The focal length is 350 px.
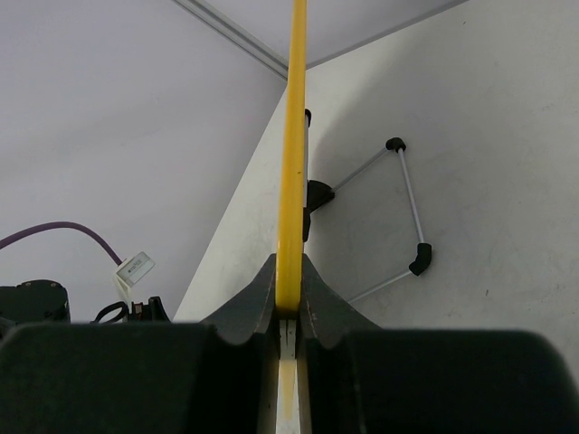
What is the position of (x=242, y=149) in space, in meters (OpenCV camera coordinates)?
(-0.110, -0.163, 0.797)

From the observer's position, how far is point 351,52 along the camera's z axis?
55.9 centimetres

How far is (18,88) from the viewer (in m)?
0.613

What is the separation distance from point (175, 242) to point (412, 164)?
0.590 meters

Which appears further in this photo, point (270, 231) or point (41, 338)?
point (270, 231)

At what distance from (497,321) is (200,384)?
0.225m

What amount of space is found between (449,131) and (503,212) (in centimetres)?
10.2

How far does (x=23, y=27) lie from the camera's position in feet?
1.970

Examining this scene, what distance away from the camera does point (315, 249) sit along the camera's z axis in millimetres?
408

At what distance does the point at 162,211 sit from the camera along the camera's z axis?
0.753 metres

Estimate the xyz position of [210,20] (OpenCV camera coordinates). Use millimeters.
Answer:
(-161, -405, 703)

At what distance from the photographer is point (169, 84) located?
0.710 metres

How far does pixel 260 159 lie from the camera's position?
0.722 meters

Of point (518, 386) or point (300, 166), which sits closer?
point (518, 386)

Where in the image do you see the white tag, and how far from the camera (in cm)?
(137, 268), 42.7 cm

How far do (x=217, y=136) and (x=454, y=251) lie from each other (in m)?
0.622

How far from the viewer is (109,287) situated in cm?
73.7

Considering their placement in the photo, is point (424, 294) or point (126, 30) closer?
point (424, 294)
